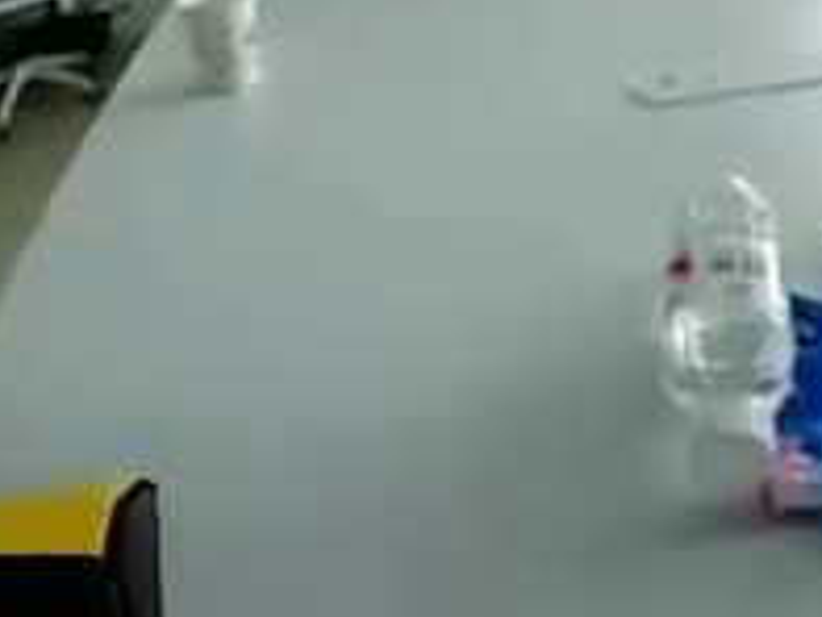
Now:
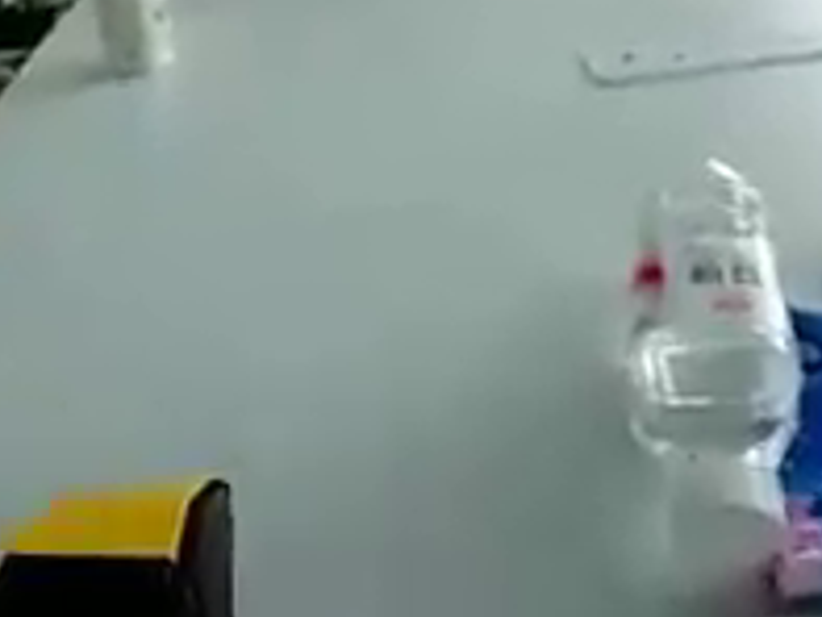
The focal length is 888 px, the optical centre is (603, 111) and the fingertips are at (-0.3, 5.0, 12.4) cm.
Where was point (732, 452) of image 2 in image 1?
[738, 400]
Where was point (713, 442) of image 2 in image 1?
[725, 394]
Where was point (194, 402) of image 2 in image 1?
[289, 378]
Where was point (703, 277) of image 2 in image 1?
[721, 269]
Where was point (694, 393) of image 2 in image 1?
[714, 359]
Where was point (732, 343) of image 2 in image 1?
[740, 319]
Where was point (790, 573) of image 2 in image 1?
[781, 491]
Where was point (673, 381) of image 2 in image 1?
[699, 349]
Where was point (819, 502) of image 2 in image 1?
[807, 443]
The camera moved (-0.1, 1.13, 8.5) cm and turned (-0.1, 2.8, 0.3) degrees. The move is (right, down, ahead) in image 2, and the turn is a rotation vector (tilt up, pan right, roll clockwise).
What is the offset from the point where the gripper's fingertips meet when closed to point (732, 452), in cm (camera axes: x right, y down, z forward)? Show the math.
In image 1: (738, 400)
Lens distortion: large, but it mostly cancels out here
Without the rotation = (738, 400) rotated by (0.1, -2.8, -0.3) degrees = (695, 396)
Disparity in y = 396 - 452 = -56 px
Pixels from centre = 396 - 111 = 285 px
Depth = (focal length * move down - pixels from centre * move ahead) / disparity = (888 * 1.13 - 285 * 8.5) / (-56) = (1003.44 - 2422.5) / (-56) = -1419.06 / (-56) = 25.3 cm
Right of the camera ~ 3.9 cm
Down from the camera ~ 10.4 cm
From the fingertips = (right, down, depth) - fingertips = (3.9, 10.4, 25.3) - (-0.3, 5.0, 12.4) = (4.2, 5.4, 12.9) cm
Between the fingers? no
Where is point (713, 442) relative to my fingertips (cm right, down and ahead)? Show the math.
In image 1: (725, 394)
Lens distortion: large, but it mostly cancels out here
Without the rotation = (725, 394) rotated by (0.1, -2.8, -0.3) degrees = (682, 390)
Disparity in y = 390 - 442 = -52 px
Pixels from centre = 390 - 111 = 279 px
Depth = (focal length * move down - pixels from centre * move ahead) / disparity = (888 * 1.13 - 279 * 8.5) / (-52) = (1003.44 - 2371.5) / (-52) = -1368.06 / (-52) = 26.3 cm
Right of the camera ~ 3.4 cm
Down from the camera ~ 10.4 cm
From the fingertips = (right, down, depth) - fingertips = (3.4, 10.4, 26.3) - (-0.3, 5.0, 12.4) = (3.7, 5.4, 13.9) cm
Between the fingers? no
